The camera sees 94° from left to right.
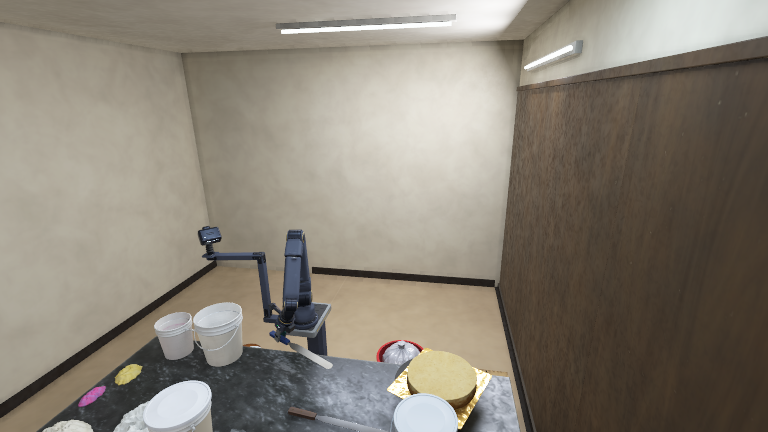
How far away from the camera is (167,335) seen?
64.57 inches

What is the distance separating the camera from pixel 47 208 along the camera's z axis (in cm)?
269.7

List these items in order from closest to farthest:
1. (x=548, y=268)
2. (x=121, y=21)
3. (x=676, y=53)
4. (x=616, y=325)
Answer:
(x=676, y=53)
(x=616, y=325)
(x=548, y=268)
(x=121, y=21)

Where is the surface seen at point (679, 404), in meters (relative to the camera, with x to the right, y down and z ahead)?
(0.753, 0.480, 0.921)

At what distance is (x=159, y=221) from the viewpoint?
147.65 inches

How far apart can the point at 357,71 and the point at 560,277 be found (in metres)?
2.778

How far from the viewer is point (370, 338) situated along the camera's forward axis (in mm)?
3239

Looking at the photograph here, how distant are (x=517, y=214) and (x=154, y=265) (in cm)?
361.1

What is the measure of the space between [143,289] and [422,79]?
346.4 cm

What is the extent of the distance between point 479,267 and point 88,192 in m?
3.764

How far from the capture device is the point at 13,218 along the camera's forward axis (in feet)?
8.167

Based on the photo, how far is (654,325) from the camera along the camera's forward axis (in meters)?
1.045

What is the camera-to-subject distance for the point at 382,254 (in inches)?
166.66

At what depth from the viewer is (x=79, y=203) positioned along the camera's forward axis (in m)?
2.930

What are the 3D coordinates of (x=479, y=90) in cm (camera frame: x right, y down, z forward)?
(92.9, -122.0, 351.5)

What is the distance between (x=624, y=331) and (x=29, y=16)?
3.563m

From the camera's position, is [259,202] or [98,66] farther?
[259,202]

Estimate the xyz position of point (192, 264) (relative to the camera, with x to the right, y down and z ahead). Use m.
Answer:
(-2.261, 0.573, 4.267)

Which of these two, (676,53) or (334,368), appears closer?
(676,53)

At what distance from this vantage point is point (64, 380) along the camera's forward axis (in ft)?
9.150

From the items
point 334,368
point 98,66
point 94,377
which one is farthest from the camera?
point 98,66

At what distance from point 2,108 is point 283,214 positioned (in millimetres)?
2431

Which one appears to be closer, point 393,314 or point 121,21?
point 121,21
